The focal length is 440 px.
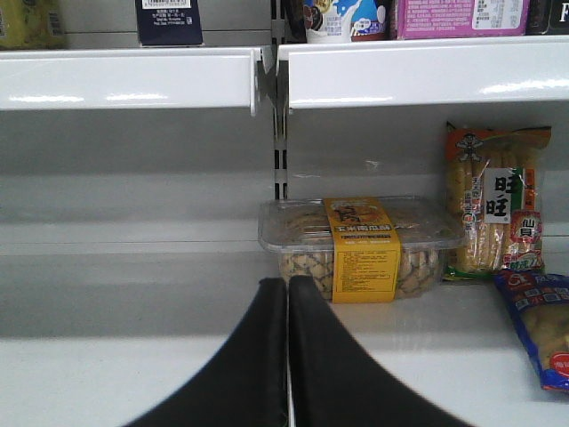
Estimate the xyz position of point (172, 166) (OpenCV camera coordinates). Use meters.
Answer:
(-0.161, -0.047, 0.635)

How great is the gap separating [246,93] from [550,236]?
1.967 ft

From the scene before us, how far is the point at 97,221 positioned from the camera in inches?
26.23

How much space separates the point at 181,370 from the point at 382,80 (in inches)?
13.68

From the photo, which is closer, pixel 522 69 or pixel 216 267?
pixel 522 69

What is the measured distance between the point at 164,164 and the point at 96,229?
15.3 centimetres

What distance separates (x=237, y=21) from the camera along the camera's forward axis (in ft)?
1.851

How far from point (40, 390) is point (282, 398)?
1.433ft

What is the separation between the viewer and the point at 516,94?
0.219m

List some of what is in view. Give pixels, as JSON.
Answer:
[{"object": "clear snack tub", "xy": [360, 249]}]

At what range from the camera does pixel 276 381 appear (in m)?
0.070

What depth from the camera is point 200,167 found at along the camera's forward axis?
2.082 ft

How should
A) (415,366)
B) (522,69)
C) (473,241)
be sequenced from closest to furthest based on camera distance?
1. (522,69)
2. (415,366)
3. (473,241)

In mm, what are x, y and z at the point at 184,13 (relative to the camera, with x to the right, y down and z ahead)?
(-67, -126, 300)

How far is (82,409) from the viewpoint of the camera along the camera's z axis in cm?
38.9

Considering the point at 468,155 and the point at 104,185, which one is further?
the point at 104,185

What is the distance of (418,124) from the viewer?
23.72 inches

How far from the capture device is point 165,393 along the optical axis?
0.405 m
